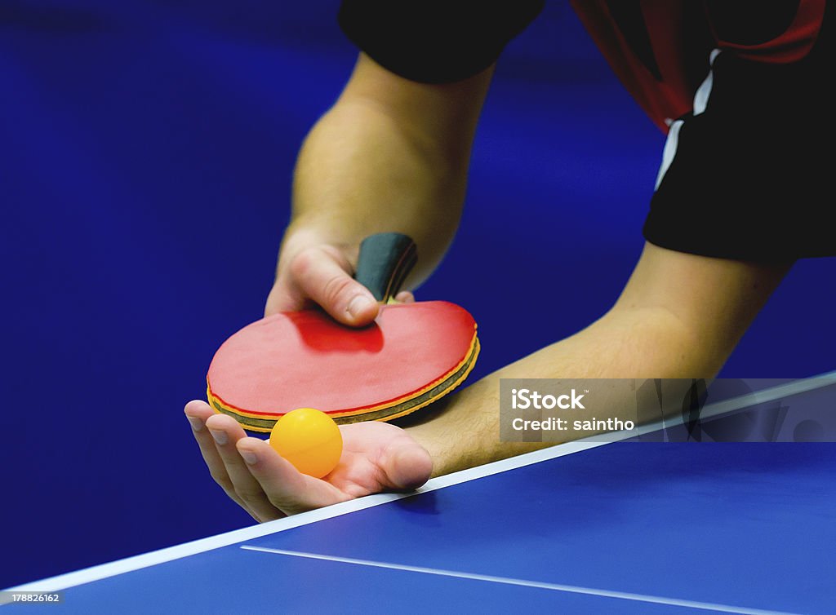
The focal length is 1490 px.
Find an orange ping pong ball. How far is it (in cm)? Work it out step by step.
Pixel: (308, 441)
Edges: (278, 419), (337, 462)
Apparent size = sqrt((337 - 278)**2 + (462 - 419)**2) = 73 px
Actual size ~ 3.8 cm
Depth = focal length * actual size / apparent size = 1490 * 3.8 / 73 = 77.6 cm
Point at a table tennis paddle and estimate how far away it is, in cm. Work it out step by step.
Pixel: (347, 353)
Edges: (206, 394), (473, 318)
Apparent size = sqrt((473 - 206)**2 + (394 - 318)**2) = 278 px
Actual size ~ 16.9 cm
Depth = focal length * actual size / apparent size = 1490 * 16.9 / 278 = 90.6 cm
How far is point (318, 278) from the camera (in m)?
0.955
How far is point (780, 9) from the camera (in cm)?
94.3
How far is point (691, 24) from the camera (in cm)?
109.2
